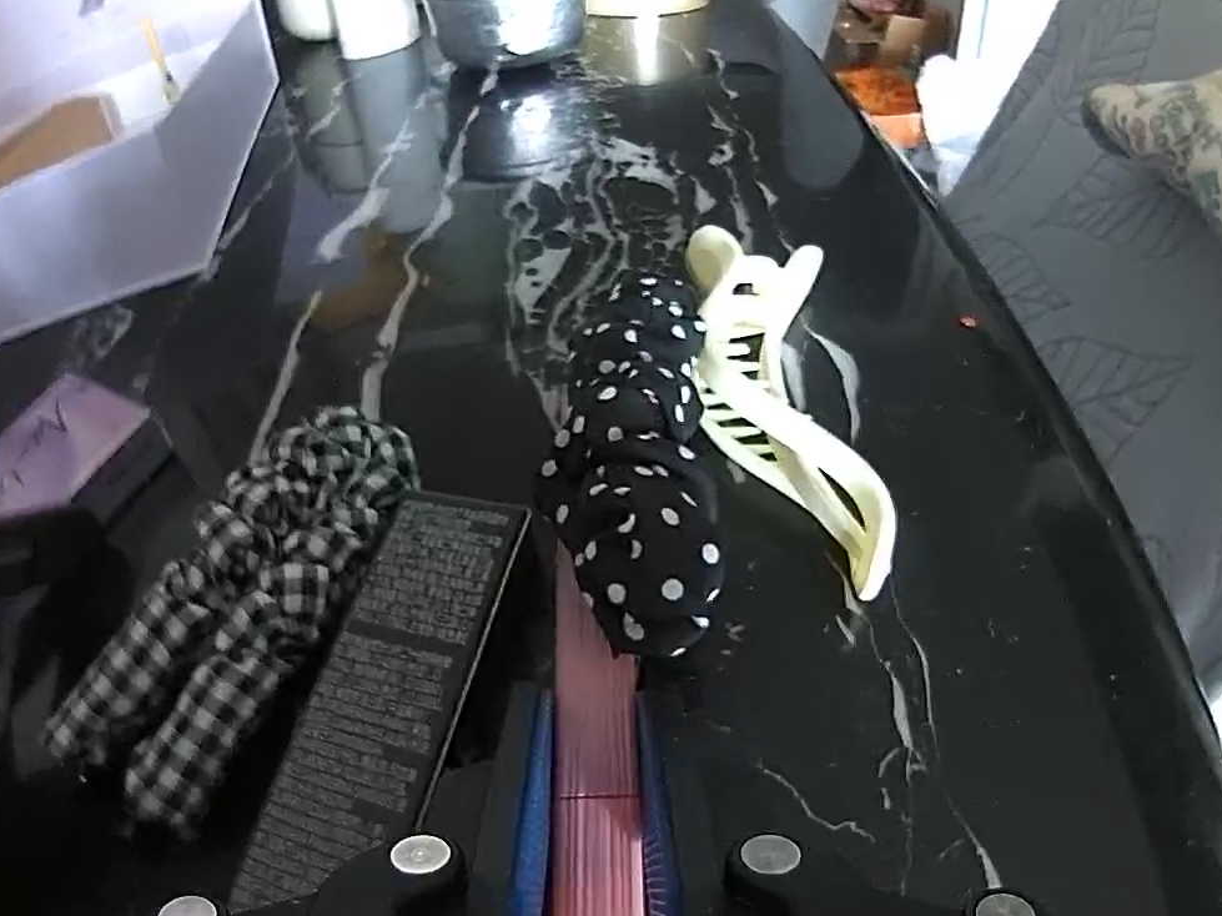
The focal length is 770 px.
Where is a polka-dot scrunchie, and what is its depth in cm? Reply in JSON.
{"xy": [627, 491], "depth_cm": 11.9}
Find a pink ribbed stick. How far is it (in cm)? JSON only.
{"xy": [599, 835], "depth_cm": 10.1}
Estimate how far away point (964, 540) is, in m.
0.151
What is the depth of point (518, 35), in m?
0.318
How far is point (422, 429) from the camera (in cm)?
18.1
